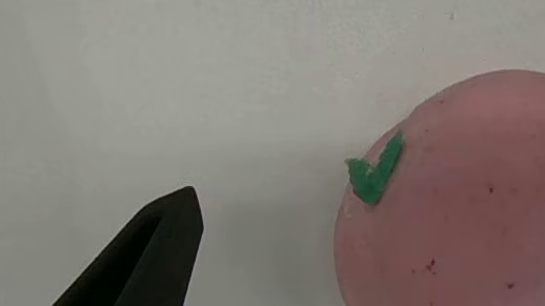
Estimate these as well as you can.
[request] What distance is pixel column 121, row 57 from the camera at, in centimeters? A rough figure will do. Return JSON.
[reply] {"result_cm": 20}
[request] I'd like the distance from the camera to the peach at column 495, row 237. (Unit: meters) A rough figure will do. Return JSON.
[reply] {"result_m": 0.14}
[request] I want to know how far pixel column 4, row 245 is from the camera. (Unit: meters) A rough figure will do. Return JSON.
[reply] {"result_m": 0.20}
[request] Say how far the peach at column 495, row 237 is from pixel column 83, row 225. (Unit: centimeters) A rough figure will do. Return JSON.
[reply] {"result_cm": 11}
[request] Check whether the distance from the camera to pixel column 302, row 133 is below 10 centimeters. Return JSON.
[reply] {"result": false}
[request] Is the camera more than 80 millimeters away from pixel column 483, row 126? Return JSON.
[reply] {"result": true}
